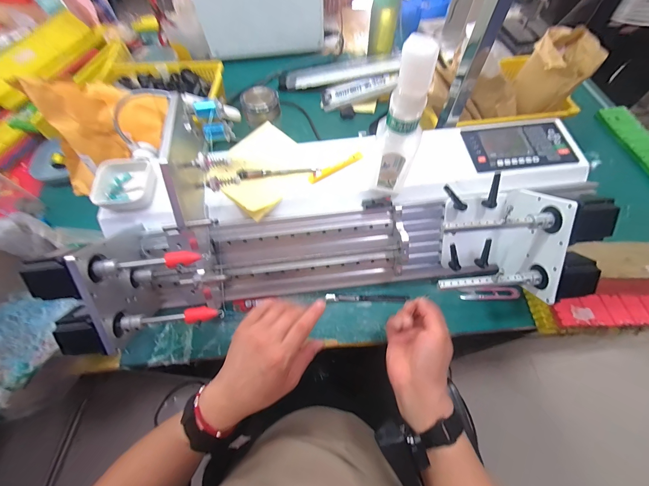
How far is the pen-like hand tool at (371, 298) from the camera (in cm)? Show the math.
Opposite edges: (324, 297), (408, 299)
Real size across the line of sight ≈ 15.0 cm
Size in pixels = sqrt((408 - 324)^2 + (299 - 297)^2) = 84 px
Focal length ≈ 280 px
Depth = focal length * real size / size in pixels = 280 * 15.0 / 84 = 50.0 cm
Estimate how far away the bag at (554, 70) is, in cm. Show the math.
Opposite edges: (590, 32), (517, 113)
Real size across the line of sight ≈ 22.8 cm
Size in pixels = sqrt((590 - 517)^2 + (113 - 32)^2) = 109 px
Depth = focal length * real size / size in pixels = 280 * 22.8 / 109 = 58.6 cm
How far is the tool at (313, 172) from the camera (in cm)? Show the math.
Opposite edges: (238, 177), (362, 157)
Real size across the line of sight ≈ 21.0 cm
Size in pixels = sqrt((362 - 238)^2 + (177 - 157)^2) = 126 px
Depth = focal length * real size / size in pixels = 280 * 21.0 / 126 = 46.7 cm
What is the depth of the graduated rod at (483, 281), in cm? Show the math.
Opposite edges: (437, 286), (541, 277)
Real size across the line of sight ≈ 14.3 cm
Size in pixels = sqrt((541 - 437)^2 + (286 - 277)^2) = 104 px
Depth = focal length * real size / size in pixels = 280 * 14.3 / 104 = 38.5 cm
